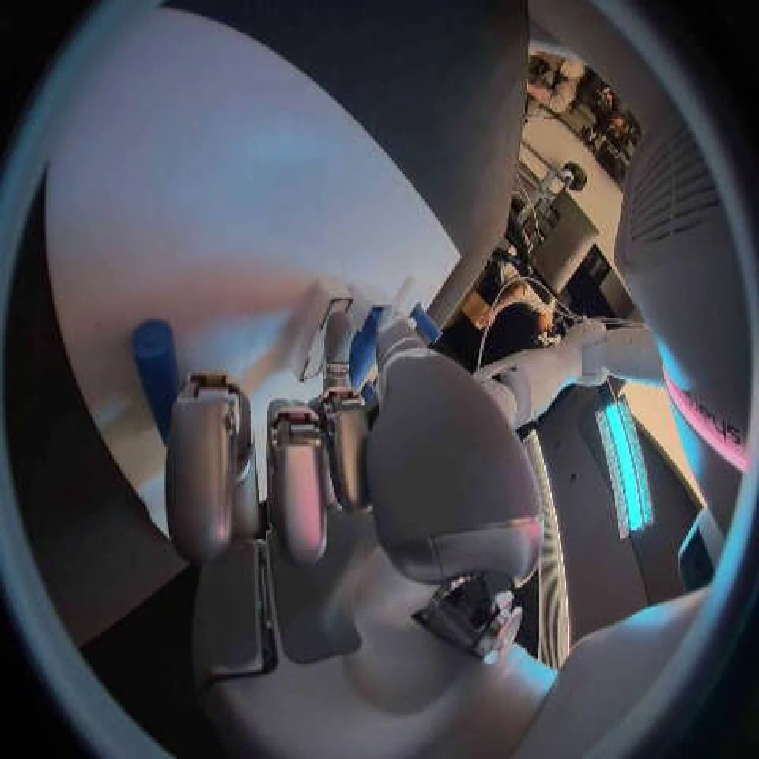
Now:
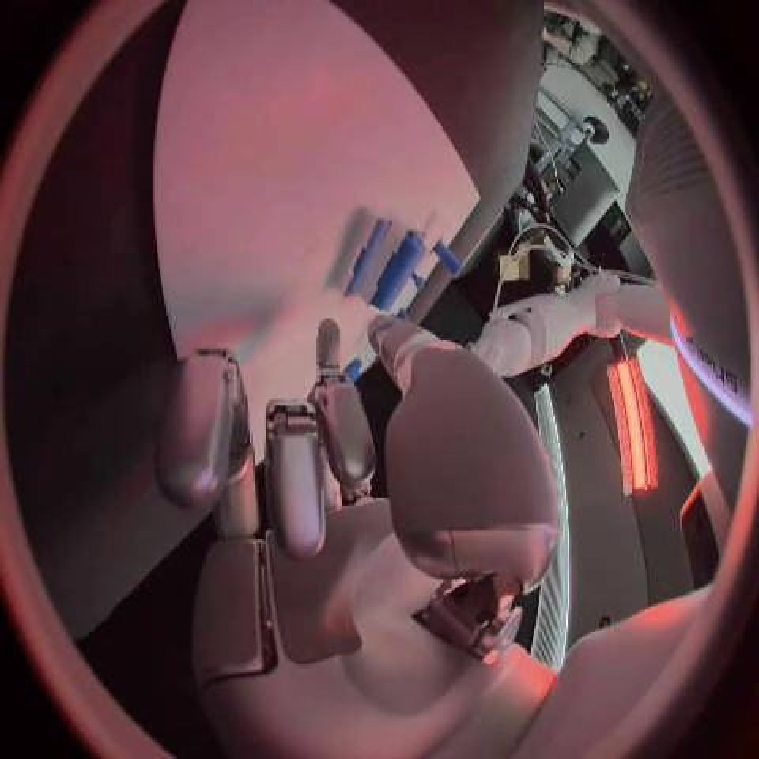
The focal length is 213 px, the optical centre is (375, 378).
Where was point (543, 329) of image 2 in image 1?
[528, 386]
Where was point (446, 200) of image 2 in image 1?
[423, 264]
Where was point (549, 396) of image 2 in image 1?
[538, 441]
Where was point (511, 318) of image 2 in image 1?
[495, 379]
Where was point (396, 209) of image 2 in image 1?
[359, 285]
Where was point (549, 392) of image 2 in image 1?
[537, 438]
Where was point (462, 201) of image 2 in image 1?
[441, 264]
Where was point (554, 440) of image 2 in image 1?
[544, 479]
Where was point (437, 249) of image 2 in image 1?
[414, 314]
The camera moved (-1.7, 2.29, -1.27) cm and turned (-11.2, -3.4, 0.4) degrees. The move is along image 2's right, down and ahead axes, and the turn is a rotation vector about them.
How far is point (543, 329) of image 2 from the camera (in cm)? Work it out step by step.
In image 1: (528, 386)
Lens distortion: too large to triangulate
Depth by eye ~ 32.7 cm
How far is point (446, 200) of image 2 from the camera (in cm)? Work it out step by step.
In image 1: (423, 264)
Lens distortion: too large to triangulate
Depth by eye ~ 19.6 cm
